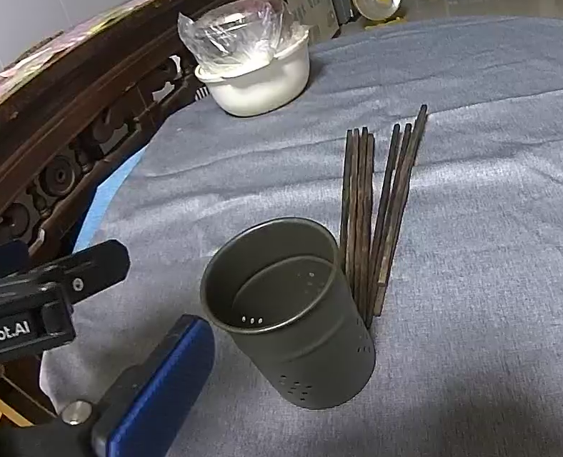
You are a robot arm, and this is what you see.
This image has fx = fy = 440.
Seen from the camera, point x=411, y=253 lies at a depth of 33.9 centimeters.
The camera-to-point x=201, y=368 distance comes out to 11.5 centimeters.
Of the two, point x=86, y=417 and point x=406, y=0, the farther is point x=406, y=0.
